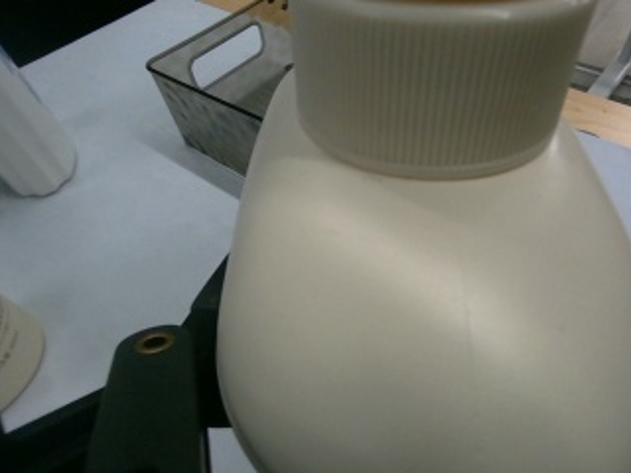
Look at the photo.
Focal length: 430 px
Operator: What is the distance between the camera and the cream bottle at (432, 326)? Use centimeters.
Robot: 5.8 centimeters
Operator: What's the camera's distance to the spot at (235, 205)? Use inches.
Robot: 13.3 inches
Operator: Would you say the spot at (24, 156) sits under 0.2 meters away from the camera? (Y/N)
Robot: N
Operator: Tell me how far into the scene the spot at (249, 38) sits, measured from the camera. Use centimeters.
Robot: 49.8 centimeters
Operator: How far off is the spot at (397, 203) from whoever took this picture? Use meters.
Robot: 0.069 meters
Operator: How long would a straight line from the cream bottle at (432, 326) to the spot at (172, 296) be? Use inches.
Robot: 10.4 inches
